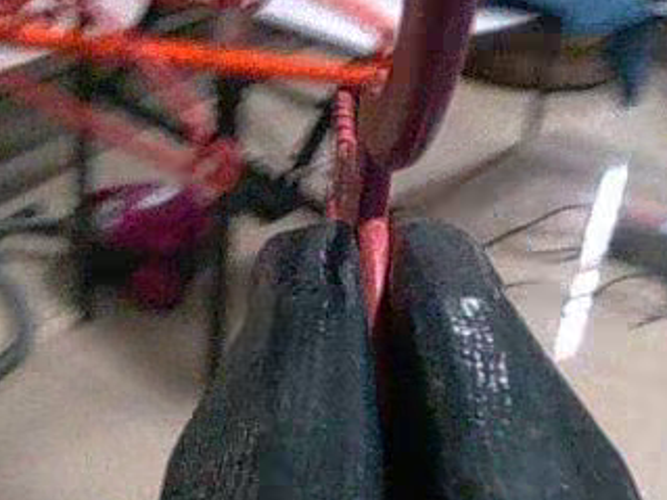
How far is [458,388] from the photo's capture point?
68 mm

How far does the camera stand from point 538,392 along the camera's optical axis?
68 millimetres

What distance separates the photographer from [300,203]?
1006 mm

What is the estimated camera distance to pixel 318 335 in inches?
2.83

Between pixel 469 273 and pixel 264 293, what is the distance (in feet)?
0.063

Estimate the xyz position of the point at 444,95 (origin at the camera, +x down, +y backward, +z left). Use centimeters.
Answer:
(-1.3, -7.3, -1.0)

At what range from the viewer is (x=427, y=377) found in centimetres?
7.1

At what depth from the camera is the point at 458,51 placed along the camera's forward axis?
0.228 ft

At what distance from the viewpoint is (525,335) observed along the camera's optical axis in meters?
0.075

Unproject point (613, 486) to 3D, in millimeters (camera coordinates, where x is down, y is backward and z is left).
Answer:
(17, -63, -20)

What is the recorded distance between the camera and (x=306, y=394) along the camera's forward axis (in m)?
0.066

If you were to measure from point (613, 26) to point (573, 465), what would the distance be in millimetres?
1079

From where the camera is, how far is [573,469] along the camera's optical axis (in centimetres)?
6.3

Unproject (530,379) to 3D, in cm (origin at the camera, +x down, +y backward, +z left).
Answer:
(1.0, -6.9, -1.5)

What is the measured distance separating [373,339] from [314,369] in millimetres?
14
